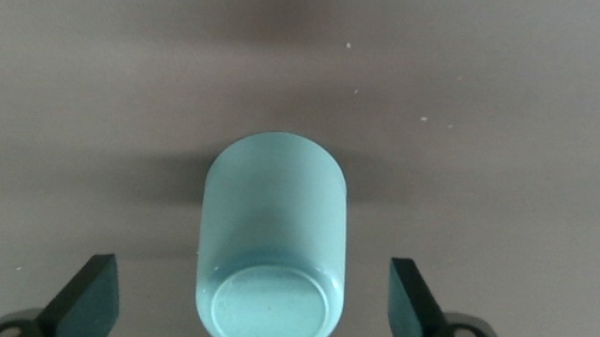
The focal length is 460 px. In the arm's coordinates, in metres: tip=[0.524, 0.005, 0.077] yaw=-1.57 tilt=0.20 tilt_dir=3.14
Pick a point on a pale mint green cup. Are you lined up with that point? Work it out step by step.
Pale mint green cup: pixel (274, 214)
Going straight down, the gripper lands at: (258, 268)
Gap right in the image: about 0.006 m
Gap up in the image: about 0.007 m
Image right, in the arm's axes = (cos(yaw), sin(yaw)) = (cos(-1.57), sin(-1.57)) = (0.001, -1.000)
Image up, in the arm's axes = (-sin(yaw), cos(yaw)) = (1.000, 0.001)
Move = gap right * image right + gap up * image up = 0.006 * (0.001, -1.000) + 0.007 * (1.000, 0.001) = (0.007, -0.006) m
Goal = tip + move = (0.524, 0.005) + (0.007, -0.006) = (0.531, -0.001) m
Distance to move = sqrt(0.007^2 + (-0.006)^2) = 0.009 m
Lined up (within 0.02 m)? 0.009 < 0.02, so yes
